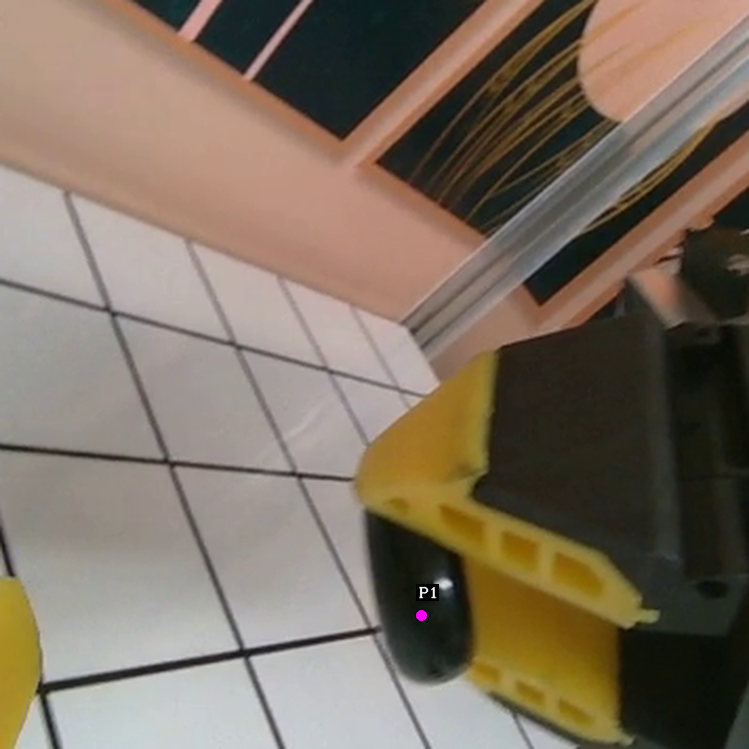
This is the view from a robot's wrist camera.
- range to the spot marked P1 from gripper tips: 8.0 centimetres
